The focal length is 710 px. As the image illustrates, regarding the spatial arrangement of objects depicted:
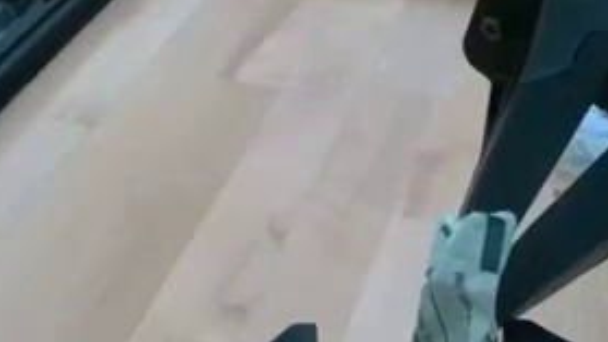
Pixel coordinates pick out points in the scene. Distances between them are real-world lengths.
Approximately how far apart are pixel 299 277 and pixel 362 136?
0.113m

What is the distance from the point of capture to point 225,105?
0.456 meters

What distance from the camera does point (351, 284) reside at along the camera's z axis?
35.0cm

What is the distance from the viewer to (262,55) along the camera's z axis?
0.494m

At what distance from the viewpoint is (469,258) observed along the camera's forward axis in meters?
0.103

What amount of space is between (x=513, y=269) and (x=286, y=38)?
417 millimetres

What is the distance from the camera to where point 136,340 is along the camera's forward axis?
333 millimetres

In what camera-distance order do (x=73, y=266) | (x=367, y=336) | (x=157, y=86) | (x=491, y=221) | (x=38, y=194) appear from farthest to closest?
(x=157, y=86)
(x=38, y=194)
(x=73, y=266)
(x=367, y=336)
(x=491, y=221)

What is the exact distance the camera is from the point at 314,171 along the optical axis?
0.410 metres

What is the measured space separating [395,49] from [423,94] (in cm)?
5.3

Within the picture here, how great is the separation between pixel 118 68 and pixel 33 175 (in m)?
0.107

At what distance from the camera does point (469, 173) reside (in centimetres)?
40.3

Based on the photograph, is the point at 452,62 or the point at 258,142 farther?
the point at 452,62

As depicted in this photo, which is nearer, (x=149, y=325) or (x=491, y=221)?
(x=491, y=221)

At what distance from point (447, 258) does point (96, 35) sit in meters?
0.460

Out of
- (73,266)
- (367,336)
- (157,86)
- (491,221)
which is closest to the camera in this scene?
(491,221)

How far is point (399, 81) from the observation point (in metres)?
0.466

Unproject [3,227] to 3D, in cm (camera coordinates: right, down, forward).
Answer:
(-16.3, 3.1, 38.9)

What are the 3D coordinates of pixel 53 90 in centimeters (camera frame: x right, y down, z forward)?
(-16.4, -5.2, 47.4)

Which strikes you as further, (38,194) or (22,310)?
(38,194)

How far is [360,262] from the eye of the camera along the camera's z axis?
1.182 feet

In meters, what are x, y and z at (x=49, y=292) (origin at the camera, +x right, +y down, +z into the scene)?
(-0.127, 0.061, 0.356)

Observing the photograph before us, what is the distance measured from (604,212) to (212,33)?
0.433m
